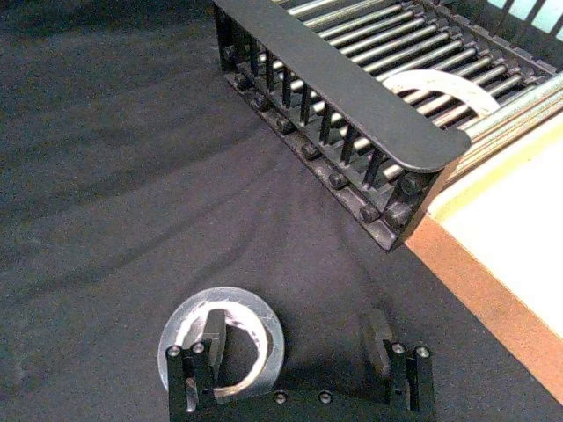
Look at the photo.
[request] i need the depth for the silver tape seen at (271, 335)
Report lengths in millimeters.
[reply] Approximately 165 mm.
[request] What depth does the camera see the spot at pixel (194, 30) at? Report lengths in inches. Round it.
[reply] The spot at pixel (194, 30) sits about 14 in away.
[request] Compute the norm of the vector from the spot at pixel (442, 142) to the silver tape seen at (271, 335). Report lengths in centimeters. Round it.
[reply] approx 12 cm
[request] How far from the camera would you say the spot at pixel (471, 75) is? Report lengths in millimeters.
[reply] Estimated at 307 mm.
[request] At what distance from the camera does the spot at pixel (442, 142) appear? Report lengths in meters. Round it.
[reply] Depth: 0.15 m.
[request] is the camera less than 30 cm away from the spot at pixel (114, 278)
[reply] Yep.
